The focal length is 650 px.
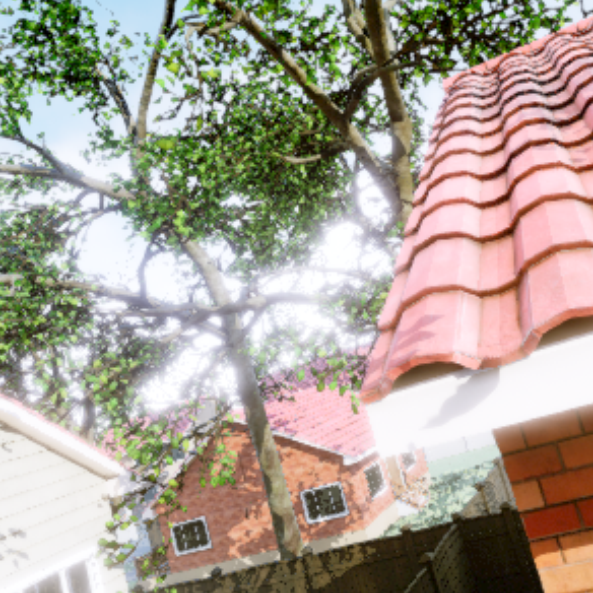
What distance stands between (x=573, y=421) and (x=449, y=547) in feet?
49.5

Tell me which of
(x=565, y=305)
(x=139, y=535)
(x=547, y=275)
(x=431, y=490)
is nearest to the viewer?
(x=565, y=305)

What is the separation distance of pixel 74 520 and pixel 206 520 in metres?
21.3

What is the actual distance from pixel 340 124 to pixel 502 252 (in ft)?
35.0

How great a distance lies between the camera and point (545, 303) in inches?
85.6

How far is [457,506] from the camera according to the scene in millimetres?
28824

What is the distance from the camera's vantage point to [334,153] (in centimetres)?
1534

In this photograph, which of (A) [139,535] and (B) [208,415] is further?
(B) [208,415]

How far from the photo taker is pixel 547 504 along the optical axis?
108 inches

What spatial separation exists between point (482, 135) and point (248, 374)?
20.0 m

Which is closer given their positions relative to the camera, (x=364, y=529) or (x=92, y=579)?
(x=92, y=579)

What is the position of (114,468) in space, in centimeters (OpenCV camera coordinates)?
(-293, 283, 1172)

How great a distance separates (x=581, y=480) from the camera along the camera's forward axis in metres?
2.68

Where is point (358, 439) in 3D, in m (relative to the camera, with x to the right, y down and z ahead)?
(2.99, 6.38, 29.67)

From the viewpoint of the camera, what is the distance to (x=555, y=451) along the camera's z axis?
2726 millimetres

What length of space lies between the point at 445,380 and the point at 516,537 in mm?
16465

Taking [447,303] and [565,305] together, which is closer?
[565,305]

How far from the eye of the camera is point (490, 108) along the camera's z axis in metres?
5.49

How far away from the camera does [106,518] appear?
11.6 m

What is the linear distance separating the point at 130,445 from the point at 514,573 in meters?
11.4

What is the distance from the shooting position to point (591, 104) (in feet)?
13.0

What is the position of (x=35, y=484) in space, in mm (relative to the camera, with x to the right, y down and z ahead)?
(-3792, 2770, 10682)

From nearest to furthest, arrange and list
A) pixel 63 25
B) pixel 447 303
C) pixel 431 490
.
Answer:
pixel 447 303, pixel 63 25, pixel 431 490
